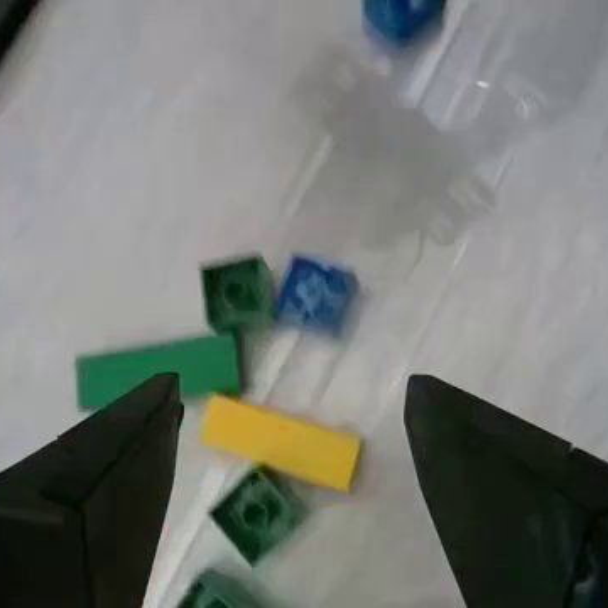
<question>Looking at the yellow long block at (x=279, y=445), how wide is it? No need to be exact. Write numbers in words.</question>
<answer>three centimetres</answer>
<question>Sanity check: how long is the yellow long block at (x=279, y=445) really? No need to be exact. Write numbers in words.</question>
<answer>eight centimetres</answer>
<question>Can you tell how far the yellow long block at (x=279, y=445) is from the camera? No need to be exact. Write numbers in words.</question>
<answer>twenty-six centimetres</answer>
